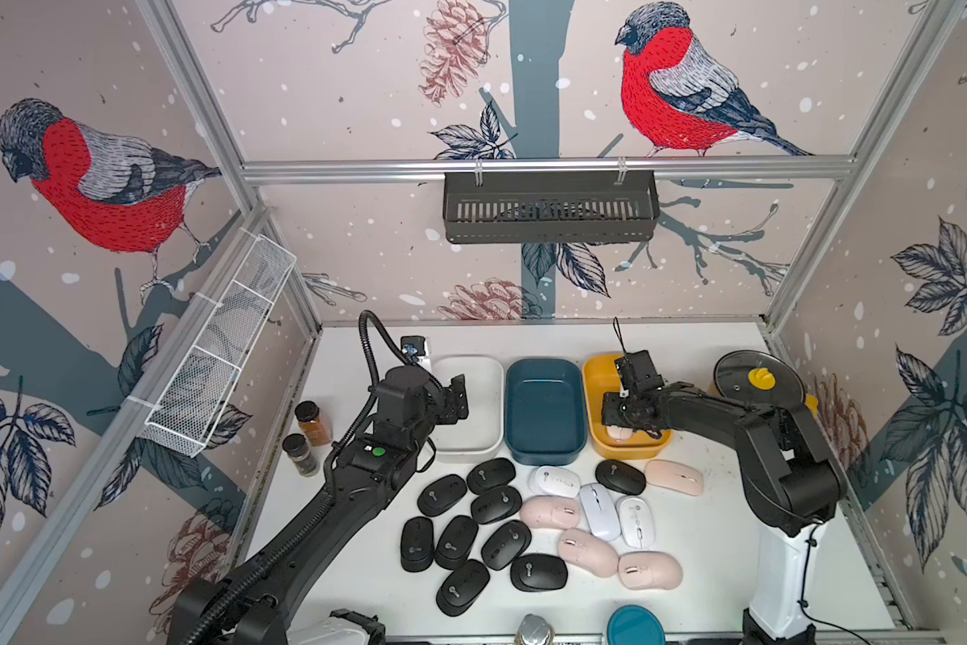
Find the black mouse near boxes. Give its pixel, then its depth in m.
(612, 474), 0.928 m
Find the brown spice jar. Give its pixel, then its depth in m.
(316, 427), 0.967 m
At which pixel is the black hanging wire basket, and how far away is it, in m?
(530, 207), 1.066 m
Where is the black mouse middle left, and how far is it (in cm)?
(458, 533), 87.0 cm
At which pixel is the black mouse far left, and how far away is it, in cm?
(417, 534), 86.4 cm
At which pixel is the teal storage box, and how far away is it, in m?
(545, 400), 1.076 m
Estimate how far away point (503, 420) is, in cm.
97.1
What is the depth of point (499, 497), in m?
0.90
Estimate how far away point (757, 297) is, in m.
1.22
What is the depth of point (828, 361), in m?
1.13
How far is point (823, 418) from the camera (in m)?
1.08
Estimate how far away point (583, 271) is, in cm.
118.0
